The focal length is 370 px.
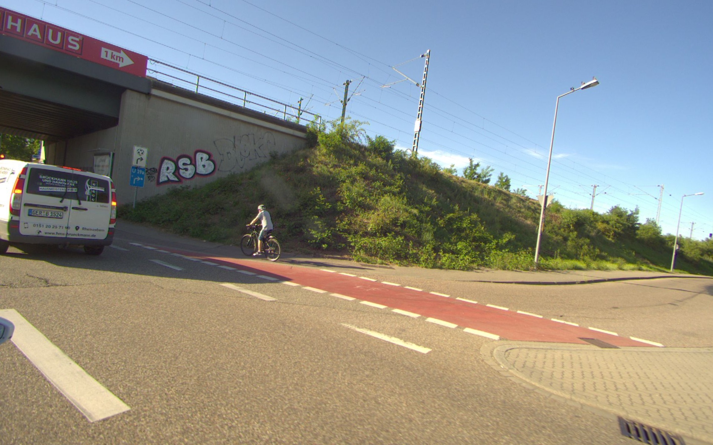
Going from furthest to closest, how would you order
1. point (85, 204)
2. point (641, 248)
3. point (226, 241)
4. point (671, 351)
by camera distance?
1. point (641, 248)
2. point (226, 241)
3. point (85, 204)
4. point (671, 351)

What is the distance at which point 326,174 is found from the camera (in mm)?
19213

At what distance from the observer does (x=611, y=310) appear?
10141 mm

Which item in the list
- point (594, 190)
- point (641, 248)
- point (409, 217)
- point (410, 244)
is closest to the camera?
point (410, 244)

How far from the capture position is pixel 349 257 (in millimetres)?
13881

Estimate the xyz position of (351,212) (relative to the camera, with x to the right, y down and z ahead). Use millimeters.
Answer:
(-331, -896, 16854)

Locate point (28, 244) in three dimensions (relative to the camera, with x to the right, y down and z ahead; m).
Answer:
(-7.60, 0.27, 8.45)

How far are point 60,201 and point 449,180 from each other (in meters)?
26.8

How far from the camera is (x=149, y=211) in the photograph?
1666 centimetres

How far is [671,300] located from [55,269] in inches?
762

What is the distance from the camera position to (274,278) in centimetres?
848

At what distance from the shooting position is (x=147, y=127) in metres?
18.3

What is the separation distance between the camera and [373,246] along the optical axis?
14.9m

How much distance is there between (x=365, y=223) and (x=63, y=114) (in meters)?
19.0

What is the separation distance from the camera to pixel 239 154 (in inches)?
838

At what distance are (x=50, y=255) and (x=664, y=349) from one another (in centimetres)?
1216

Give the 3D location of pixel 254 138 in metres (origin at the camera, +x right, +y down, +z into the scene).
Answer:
(-6.15, -5.37, 21.73)

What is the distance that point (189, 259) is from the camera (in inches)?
381

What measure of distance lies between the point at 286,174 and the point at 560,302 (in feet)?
43.2

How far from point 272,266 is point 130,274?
3.83 m

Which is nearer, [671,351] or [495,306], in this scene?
[671,351]

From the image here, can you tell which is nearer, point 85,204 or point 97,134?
point 85,204

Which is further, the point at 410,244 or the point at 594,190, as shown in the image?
the point at 594,190
